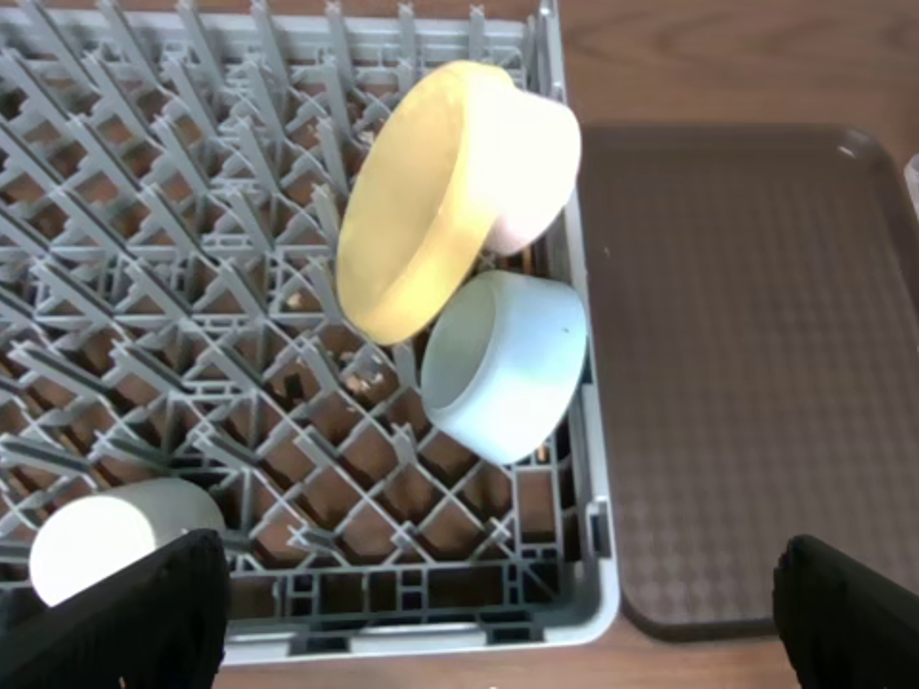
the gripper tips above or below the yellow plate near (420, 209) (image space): Below.
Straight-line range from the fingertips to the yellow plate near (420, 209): 271 mm.
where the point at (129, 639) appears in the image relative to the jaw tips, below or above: Below.
